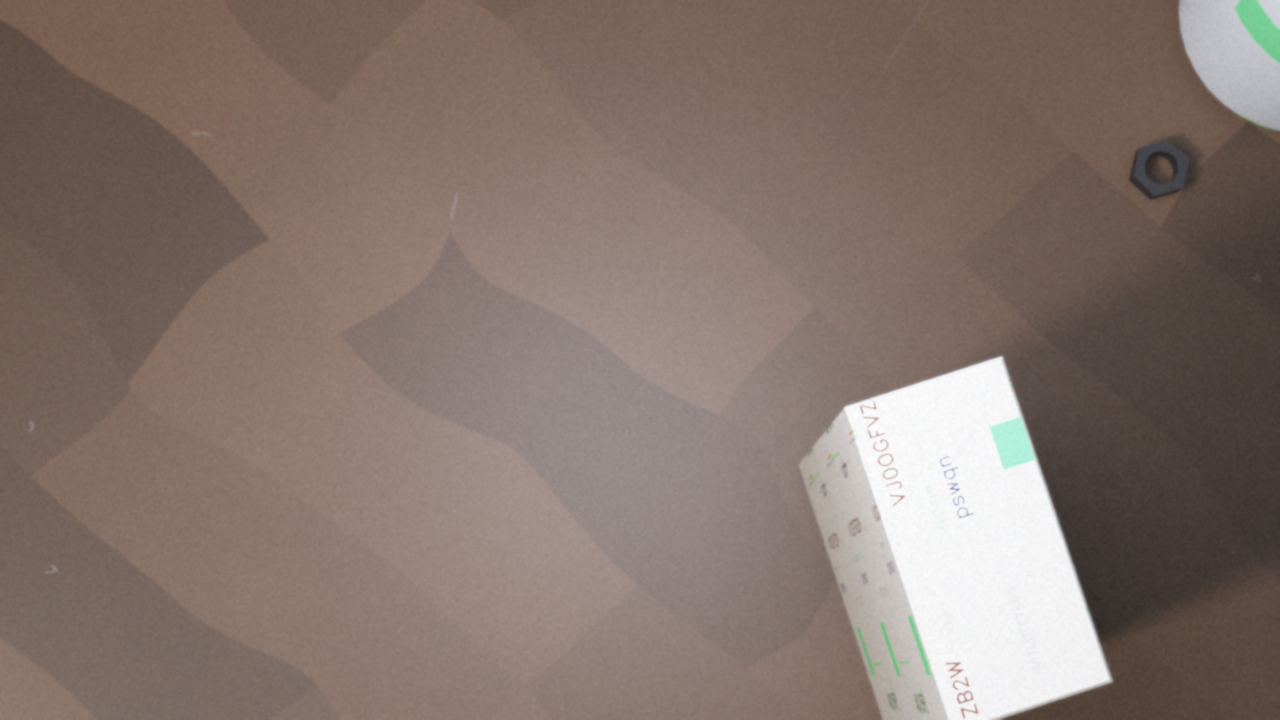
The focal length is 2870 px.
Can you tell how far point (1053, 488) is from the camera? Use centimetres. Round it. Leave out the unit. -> 90
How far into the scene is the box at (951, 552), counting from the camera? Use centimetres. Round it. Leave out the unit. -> 71
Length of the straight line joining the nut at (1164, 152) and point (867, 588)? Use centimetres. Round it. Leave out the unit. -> 19
